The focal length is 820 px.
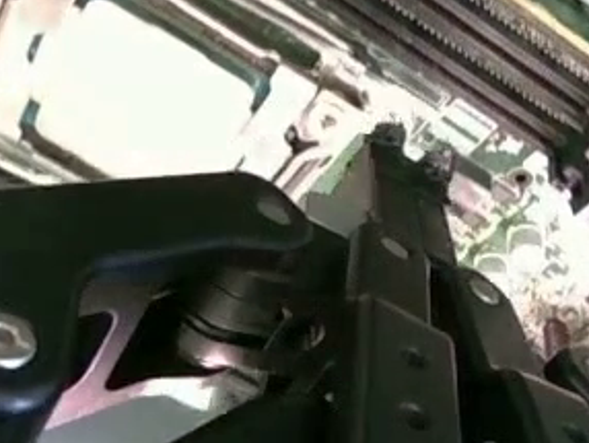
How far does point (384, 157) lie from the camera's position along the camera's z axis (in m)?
0.150

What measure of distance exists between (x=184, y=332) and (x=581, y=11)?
0.080m

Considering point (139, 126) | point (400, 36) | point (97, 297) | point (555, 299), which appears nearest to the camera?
point (97, 297)

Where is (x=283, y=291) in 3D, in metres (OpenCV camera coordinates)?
(-0.001, 0.009, 0.109)

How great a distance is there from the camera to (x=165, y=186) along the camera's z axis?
0.109 metres

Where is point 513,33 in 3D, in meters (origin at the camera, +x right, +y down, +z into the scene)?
(0.042, -0.036, 0.157)

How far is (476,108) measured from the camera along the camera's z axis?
16.6 cm

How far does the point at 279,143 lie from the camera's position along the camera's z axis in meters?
0.180

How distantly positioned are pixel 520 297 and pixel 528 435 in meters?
0.122

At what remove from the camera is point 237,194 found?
115 mm

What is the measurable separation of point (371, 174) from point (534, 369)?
0.162ft

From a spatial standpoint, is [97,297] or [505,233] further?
[505,233]

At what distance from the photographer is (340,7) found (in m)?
0.158

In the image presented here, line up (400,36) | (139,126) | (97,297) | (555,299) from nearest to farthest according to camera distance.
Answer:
(97,297)
(400,36)
(139,126)
(555,299)

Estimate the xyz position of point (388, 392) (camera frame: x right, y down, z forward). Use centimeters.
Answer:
(1.0, 1.8, 8.3)

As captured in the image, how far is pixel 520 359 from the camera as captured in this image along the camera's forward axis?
109 millimetres

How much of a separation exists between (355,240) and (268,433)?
48 millimetres

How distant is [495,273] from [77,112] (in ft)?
0.345

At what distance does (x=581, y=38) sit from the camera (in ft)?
0.399

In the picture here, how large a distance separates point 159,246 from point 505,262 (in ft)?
0.398

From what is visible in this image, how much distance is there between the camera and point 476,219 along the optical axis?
191mm

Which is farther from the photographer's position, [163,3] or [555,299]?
[555,299]

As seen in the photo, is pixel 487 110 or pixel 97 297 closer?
pixel 97 297
